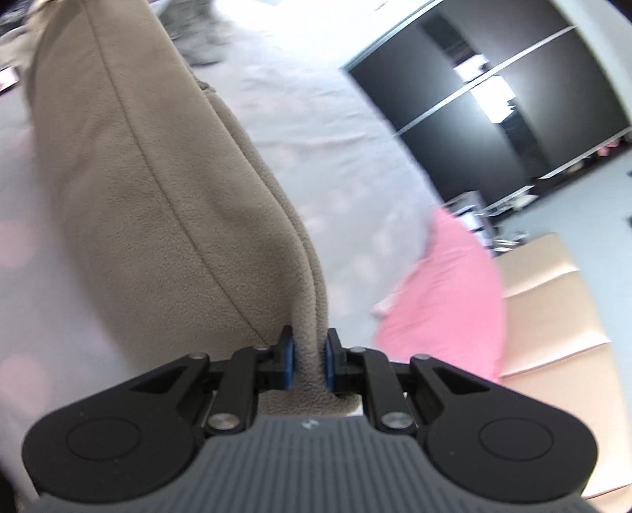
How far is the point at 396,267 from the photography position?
830 mm

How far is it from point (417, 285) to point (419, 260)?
0.21 m

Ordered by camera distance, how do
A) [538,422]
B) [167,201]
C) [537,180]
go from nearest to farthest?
[538,422]
[167,201]
[537,180]

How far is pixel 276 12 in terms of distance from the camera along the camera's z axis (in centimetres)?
118.7

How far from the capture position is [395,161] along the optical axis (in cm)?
121.8

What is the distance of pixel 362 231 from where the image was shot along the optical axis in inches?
30.64

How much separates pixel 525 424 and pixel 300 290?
0.329 ft

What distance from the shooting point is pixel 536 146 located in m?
1.68

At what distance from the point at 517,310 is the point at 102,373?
127.4 centimetres

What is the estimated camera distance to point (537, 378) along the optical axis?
2.112 ft

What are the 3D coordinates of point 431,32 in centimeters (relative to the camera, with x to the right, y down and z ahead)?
(94.2, -187.4, 167.0)

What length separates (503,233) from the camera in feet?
6.19

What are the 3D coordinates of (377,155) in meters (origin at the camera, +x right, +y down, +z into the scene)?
(0.252, -0.435, 1.095)

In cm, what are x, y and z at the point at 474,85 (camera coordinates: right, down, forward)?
(125.6, -140.6, 172.6)

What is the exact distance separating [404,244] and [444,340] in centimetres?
35.9

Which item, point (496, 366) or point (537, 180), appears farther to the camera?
point (537, 180)

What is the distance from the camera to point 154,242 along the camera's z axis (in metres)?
0.13

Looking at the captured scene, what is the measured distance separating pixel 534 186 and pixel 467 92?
0.92 meters

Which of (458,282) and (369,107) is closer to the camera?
(458,282)

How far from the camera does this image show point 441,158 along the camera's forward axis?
7.030ft

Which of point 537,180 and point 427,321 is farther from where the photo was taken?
point 537,180

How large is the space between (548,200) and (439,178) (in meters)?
0.97

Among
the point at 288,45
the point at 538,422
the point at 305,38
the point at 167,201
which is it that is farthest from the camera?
the point at 305,38
